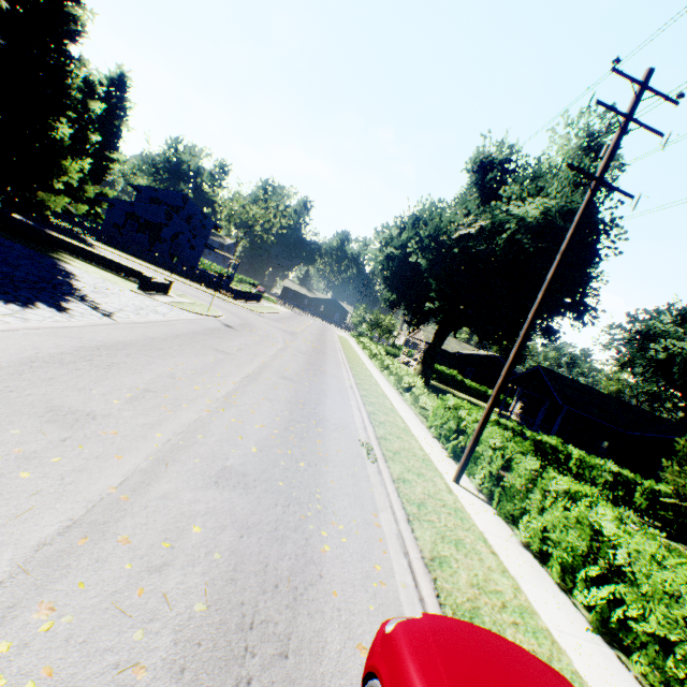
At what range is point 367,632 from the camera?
387 cm

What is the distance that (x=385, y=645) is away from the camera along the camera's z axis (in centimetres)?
287

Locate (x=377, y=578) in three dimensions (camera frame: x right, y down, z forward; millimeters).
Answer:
(473, 3278, 4801)

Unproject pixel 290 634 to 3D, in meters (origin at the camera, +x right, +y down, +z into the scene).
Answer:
(-0.54, 2.94, 3.46)

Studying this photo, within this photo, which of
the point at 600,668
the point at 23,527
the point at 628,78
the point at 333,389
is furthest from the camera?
the point at 333,389

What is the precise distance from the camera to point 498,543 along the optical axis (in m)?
7.14

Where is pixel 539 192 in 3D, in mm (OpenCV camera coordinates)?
(13999, -10778, 24547)

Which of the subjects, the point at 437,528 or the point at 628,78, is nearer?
the point at 437,528

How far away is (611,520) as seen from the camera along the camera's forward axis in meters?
6.30

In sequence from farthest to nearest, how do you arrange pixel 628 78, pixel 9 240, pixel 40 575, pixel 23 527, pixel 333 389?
pixel 9 240, pixel 333 389, pixel 628 78, pixel 23 527, pixel 40 575

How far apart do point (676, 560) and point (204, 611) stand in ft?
22.7

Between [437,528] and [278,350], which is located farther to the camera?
[278,350]

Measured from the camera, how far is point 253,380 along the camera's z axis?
11422mm

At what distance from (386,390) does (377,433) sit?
9.66 m

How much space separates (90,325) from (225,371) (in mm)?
3936

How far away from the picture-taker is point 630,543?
5594mm

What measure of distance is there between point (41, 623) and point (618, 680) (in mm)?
6866

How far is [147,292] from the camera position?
18750 mm

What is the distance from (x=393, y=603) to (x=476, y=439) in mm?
5942

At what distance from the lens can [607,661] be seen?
16.2 ft

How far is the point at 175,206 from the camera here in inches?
1921

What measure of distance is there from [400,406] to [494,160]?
82.6 feet

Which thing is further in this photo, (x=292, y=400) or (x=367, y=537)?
(x=292, y=400)
